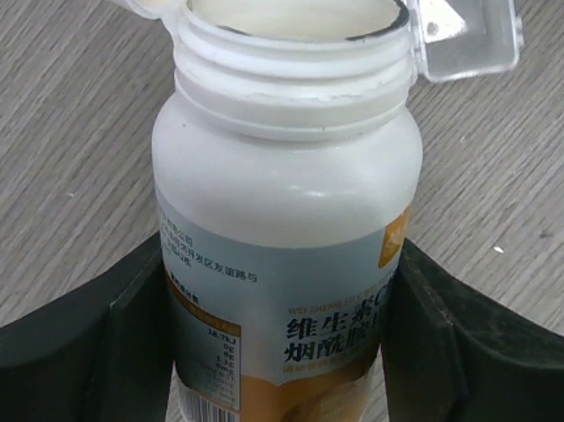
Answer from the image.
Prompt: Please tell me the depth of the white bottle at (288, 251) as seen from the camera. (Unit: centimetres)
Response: 9.0 cm

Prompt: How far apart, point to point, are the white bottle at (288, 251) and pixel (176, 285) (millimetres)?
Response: 29 mm

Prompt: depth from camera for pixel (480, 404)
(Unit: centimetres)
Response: 7.0 cm

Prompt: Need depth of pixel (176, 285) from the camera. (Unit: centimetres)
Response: 10.8 cm

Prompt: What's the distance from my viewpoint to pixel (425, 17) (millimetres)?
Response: 169 mm

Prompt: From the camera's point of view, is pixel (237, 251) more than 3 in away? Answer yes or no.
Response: Yes

